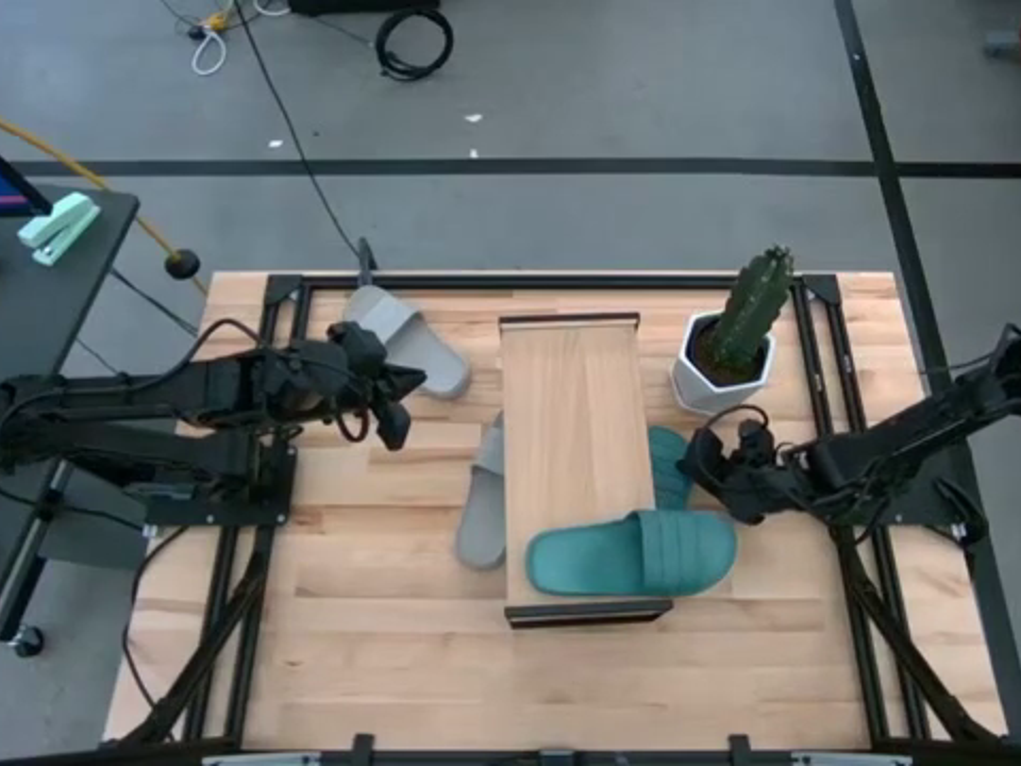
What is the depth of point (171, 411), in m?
0.728
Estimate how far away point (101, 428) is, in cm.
80.7
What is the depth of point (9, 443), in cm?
70.8
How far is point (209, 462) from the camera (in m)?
0.887
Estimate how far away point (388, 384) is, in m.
0.833
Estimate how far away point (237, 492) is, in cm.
92.4
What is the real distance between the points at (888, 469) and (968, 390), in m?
0.194
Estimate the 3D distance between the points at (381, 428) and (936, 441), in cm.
67.6
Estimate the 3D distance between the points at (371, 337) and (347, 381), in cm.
5.9
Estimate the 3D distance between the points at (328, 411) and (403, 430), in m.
0.090
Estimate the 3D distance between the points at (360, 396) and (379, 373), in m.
0.057
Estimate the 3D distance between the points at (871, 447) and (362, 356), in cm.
59.9
